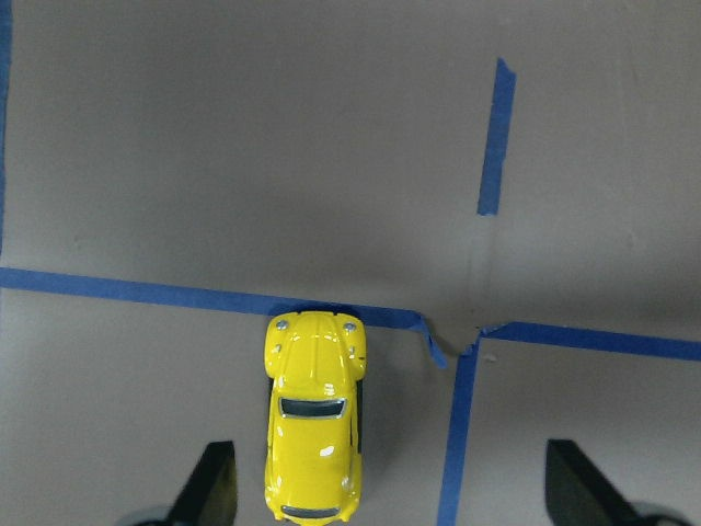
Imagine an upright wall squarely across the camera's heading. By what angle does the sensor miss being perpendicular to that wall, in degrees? 6°
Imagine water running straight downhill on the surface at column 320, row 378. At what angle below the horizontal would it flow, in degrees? 21°
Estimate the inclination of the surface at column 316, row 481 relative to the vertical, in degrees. 87°
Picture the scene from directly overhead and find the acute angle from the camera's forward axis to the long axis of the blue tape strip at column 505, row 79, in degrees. 10°
